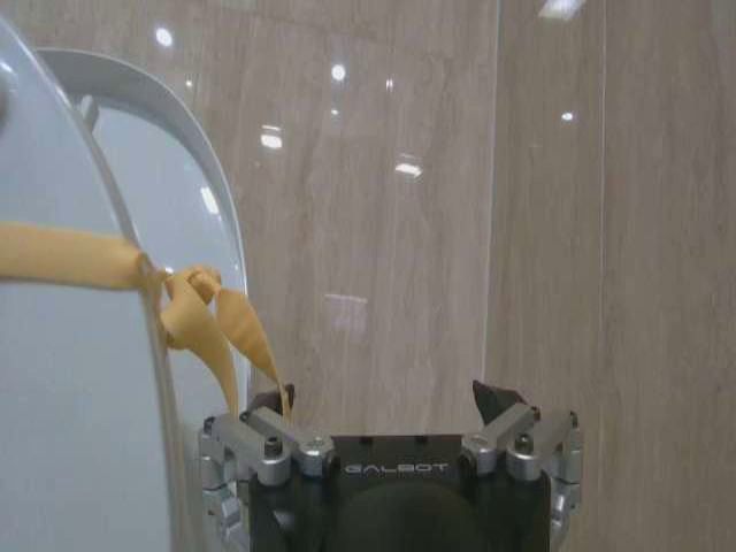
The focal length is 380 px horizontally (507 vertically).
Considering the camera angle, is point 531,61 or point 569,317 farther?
point 531,61

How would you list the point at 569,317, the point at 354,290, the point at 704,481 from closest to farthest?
1. the point at 704,481
2. the point at 569,317
3. the point at 354,290

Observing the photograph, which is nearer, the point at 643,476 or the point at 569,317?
the point at 643,476

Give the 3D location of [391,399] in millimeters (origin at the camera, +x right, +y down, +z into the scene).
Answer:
(29, 129, 548)

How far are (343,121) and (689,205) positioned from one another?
0.451 meters

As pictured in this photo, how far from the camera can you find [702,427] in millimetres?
296

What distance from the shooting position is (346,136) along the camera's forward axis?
600 millimetres

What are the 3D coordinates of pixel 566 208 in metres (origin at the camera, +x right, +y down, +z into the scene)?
(0.257, -0.072, 0.493)

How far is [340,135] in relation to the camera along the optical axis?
0.599m

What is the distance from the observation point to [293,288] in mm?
559

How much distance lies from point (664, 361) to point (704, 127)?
153 mm

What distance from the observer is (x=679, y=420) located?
12.41 inches

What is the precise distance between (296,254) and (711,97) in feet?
1.567

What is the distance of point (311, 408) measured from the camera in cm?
54.1

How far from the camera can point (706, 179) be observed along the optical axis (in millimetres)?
305

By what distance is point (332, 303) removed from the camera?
0.561 meters

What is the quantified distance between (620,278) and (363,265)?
0.328 m

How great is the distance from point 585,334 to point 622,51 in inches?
9.40

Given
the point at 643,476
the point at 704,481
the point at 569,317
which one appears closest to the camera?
the point at 704,481

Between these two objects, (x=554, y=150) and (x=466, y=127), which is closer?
(x=554, y=150)

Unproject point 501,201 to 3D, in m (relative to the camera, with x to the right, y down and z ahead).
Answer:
(0.211, -0.097, 0.607)

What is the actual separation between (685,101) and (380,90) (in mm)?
409

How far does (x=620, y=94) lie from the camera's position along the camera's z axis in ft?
1.336
